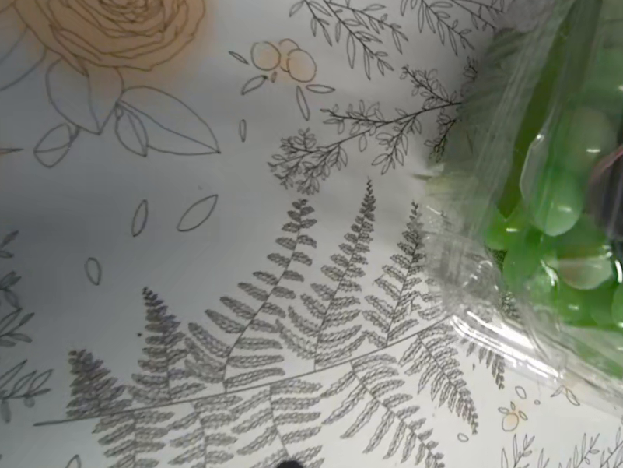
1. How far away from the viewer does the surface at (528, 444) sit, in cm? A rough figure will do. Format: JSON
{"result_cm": 20}
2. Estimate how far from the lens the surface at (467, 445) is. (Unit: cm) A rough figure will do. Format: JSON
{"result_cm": 19}
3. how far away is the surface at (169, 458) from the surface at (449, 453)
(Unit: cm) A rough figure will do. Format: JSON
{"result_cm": 9}
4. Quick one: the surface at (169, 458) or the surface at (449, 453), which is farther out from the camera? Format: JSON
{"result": "surface at (449, 453)"}
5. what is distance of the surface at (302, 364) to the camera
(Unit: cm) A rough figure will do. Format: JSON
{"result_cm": 17}
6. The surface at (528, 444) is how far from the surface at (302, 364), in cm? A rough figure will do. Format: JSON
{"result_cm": 10}
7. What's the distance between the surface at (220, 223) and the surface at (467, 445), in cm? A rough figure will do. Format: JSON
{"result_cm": 11}
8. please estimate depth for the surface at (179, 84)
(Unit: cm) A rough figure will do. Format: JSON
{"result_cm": 16}
